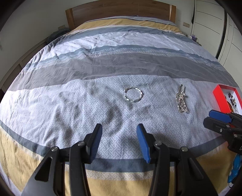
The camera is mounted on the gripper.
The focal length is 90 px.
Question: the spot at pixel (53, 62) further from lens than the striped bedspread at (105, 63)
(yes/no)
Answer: Yes

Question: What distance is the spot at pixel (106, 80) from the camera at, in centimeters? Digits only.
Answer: 21.9

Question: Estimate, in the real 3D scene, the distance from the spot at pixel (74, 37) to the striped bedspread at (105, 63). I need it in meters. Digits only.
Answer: 0.748

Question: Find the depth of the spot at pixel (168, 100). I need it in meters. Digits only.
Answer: 0.179

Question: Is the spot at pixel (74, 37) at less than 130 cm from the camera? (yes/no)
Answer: Yes

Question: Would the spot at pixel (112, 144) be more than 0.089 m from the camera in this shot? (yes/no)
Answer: Yes

